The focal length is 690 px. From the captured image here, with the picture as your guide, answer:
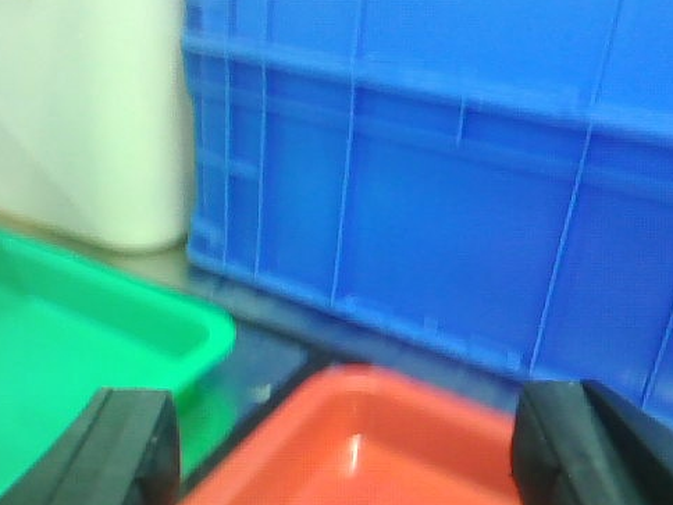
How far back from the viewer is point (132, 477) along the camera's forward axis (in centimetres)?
8.7

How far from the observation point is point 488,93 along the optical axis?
1.251ft

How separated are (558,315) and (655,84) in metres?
0.138

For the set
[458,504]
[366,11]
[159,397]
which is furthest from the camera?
[366,11]

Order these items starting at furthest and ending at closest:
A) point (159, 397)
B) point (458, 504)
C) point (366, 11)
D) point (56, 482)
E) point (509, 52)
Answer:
1. point (366, 11)
2. point (509, 52)
3. point (458, 504)
4. point (159, 397)
5. point (56, 482)

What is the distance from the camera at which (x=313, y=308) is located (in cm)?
48.7

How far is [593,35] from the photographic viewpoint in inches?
13.81

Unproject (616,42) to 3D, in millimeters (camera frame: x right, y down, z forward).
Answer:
(141, -106, 347)

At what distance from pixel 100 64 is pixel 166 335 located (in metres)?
0.200

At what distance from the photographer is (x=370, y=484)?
0.333 metres

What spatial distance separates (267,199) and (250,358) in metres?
0.115

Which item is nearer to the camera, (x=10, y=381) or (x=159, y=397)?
(x=159, y=397)

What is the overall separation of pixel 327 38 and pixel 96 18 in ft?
0.531

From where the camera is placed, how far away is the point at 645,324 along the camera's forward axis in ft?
1.243

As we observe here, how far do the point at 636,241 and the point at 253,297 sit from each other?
259 mm

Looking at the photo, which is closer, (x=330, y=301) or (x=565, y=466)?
(x=565, y=466)

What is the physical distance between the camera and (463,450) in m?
0.335

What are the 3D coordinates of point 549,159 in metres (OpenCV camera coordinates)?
(0.117, -0.051, 0.377)

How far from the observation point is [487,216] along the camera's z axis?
1.329 feet

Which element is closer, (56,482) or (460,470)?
(56,482)

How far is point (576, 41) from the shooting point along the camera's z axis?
35.5 centimetres

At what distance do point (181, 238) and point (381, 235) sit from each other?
0.651ft

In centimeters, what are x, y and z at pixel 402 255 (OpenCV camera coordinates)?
(4.3, 0.2, 44.2)
